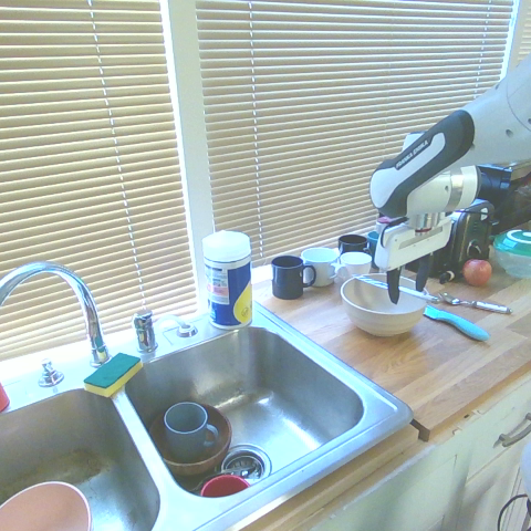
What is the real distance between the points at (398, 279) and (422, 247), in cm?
8.0
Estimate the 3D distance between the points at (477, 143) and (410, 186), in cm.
12.4
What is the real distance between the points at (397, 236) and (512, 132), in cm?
33.7
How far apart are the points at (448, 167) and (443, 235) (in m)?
0.356
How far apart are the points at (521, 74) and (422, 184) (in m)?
0.198
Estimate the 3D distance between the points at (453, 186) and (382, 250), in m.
0.181
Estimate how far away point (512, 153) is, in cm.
53.0
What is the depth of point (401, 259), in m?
0.858
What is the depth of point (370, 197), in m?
0.752
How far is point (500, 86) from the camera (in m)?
0.515
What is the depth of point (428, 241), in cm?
89.2
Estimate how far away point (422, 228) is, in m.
0.834
